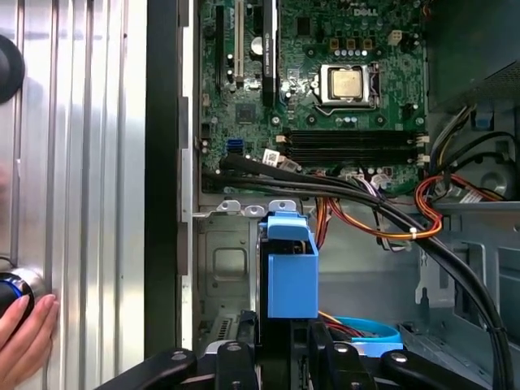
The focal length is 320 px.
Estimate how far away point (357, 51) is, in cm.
34.6
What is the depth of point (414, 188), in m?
0.349
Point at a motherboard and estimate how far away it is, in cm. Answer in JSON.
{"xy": [313, 83], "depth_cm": 35.0}
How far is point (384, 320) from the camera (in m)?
0.359
